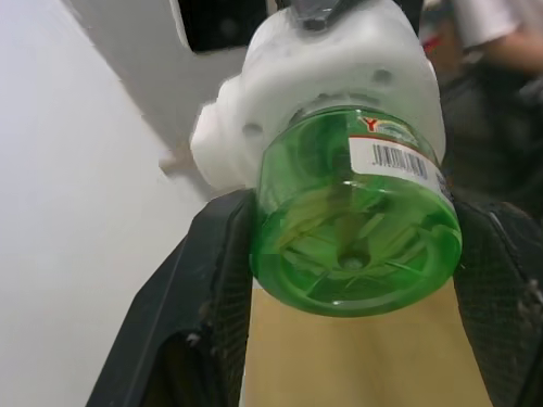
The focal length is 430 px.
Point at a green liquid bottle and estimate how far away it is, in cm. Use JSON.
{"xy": [360, 238], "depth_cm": 8.1}
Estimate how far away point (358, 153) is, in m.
0.079
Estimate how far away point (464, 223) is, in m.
0.083
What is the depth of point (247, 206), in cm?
8.6
